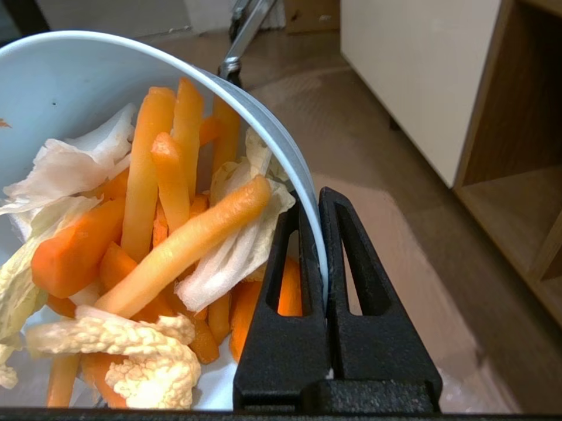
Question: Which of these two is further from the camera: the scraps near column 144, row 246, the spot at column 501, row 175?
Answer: The spot at column 501, row 175 is more distant.

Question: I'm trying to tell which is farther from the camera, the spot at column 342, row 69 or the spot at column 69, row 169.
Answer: The spot at column 342, row 69 is more distant.

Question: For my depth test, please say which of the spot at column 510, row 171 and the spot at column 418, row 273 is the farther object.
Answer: the spot at column 418, row 273

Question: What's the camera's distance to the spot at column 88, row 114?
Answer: The camera is 7.1 inches from the spot at column 88, row 114.

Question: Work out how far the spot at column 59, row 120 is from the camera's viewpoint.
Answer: 7.0 inches, roughly.

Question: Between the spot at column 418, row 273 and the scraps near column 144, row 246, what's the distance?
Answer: roughly 24.0 inches

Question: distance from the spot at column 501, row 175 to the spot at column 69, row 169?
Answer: My estimate is 24.3 inches.

